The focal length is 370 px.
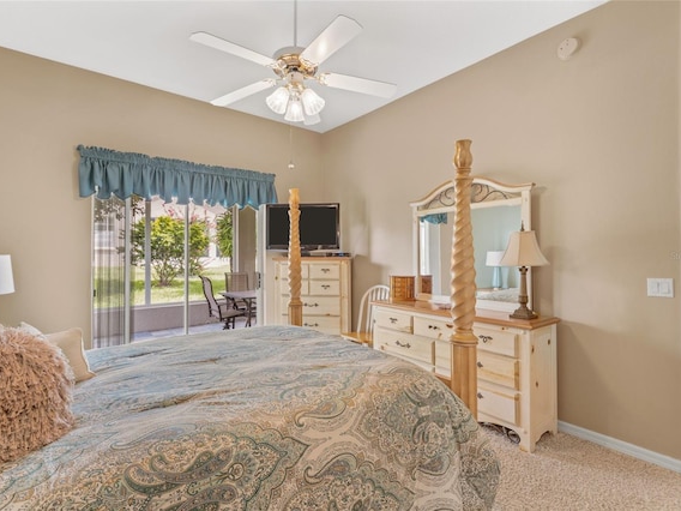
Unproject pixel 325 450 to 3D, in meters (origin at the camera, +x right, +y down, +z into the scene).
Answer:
(-0.05, 0.61, 1.14)

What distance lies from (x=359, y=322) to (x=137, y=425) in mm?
3334

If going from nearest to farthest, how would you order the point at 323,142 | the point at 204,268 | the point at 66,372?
the point at 66,372
the point at 204,268
the point at 323,142

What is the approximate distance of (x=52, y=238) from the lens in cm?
302

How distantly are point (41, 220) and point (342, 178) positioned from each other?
3.06 m

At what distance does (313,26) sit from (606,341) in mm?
2922

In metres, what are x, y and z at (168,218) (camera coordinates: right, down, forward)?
(-1.80, -0.38, 3.76)

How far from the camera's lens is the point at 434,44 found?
112 inches

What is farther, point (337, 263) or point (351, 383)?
point (337, 263)

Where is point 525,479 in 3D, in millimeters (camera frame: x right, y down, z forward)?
(1056, 1278, 2119)

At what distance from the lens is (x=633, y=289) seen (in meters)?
2.35

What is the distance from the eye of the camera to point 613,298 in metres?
2.43

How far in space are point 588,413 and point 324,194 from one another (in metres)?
3.54

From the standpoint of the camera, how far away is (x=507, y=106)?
297 centimetres

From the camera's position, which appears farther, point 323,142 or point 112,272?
point 323,142

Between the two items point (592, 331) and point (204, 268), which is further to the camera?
point (204, 268)

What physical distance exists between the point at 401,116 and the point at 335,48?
7.06 ft

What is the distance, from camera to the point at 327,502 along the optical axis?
3.61 ft

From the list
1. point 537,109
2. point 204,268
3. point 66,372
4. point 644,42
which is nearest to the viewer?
point 66,372

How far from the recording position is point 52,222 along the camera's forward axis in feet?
9.92

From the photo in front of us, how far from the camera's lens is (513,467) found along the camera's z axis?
224cm

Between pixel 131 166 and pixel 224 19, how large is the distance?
167cm

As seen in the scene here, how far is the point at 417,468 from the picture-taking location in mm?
1293
